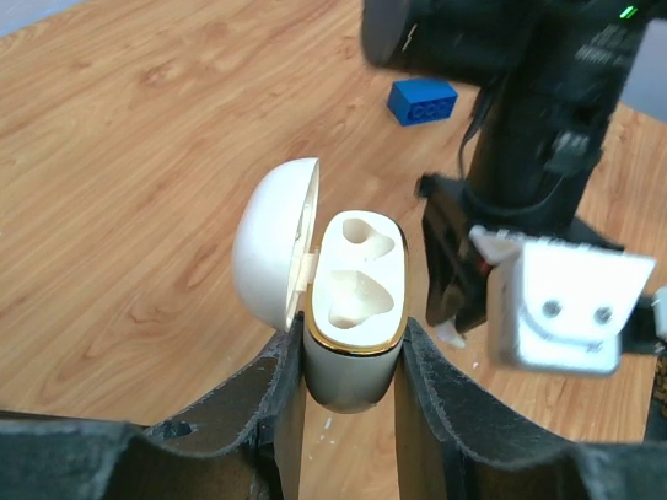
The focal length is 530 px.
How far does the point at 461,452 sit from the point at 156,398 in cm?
32.9

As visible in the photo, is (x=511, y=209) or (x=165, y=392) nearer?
(x=511, y=209)

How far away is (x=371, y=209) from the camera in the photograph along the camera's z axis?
1.620 feet

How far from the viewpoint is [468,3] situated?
0.193m

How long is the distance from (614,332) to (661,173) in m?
0.527

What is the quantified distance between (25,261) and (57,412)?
127 millimetres

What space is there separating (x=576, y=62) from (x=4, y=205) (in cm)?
42.5

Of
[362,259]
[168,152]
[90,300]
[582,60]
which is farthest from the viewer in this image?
[168,152]

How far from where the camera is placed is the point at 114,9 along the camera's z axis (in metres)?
0.630

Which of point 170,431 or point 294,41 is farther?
point 294,41

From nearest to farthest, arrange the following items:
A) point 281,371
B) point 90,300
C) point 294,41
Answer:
point 281,371 → point 90,300 → point 294,41

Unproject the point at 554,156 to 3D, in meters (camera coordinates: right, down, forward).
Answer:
(0.095, -0.040, 0.224)

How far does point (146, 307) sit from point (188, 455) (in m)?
0.378

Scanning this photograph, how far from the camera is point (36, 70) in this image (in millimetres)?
541

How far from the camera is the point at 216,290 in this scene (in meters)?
0.415

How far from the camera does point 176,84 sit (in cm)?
56.3

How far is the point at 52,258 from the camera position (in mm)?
409

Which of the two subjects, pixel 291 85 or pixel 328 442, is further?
pixel 291 85

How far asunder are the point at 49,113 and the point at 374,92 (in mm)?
331

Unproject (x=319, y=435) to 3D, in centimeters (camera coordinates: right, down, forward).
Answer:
(-0.9, 12.5, 35.6)

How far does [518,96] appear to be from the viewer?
0.225 metres

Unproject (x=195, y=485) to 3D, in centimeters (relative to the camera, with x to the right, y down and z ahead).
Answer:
(-1.2, 2.0, 4.5)

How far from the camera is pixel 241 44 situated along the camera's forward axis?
625 mm
